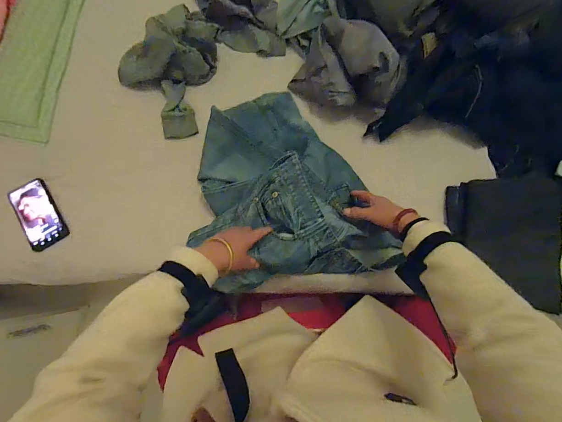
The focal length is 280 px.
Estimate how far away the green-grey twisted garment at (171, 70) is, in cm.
63.5
